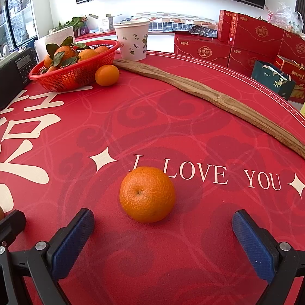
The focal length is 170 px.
Who's closer to the camera, the long wooden back scratcher at (x=243, y=112) or the orange at (x=148, y=194)? Reply in plain English. -> Between the long wooden back scratcher at (x=243, y=112) and the orange at (x=148, y=194), the one more in the foreground is the orange.
Teleop here, how wide is the orange at (x=148, y=194) so I can set the jaws? I need it in inches. Reply in plain English. -> The width across the orange at (x=148, y=194) works out to 1.3 in.
what is distance of the white cup at (x=133, y=40) to the camera
I need it in inches. Reply in plain English. -> The camera is separated from the white cup at (x=133, y=40) by 9.6 in.
